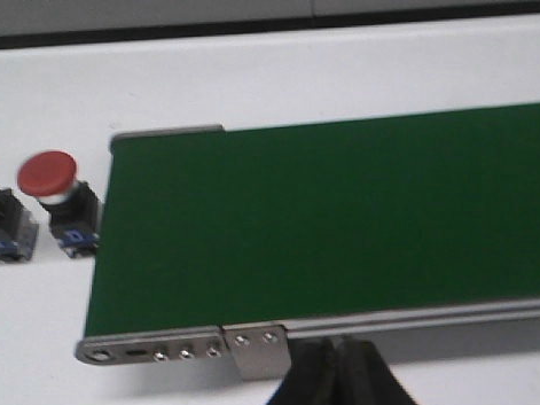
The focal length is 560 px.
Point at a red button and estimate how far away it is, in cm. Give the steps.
Location: (52, 174)
Endpoints: (17, 174), (76, 174)
Size in pixels = 76 - 17 = 59 px
Actual size ≈ 3.8 cm
Distance = focal length × actual size / size in pixels = 560 × 3.8 / 59 = 36.1 cm
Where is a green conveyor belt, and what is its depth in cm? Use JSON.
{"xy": [404, 207], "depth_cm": 35.3}
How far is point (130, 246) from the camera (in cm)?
34.3
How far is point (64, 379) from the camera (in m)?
0.371
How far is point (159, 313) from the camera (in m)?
0.315
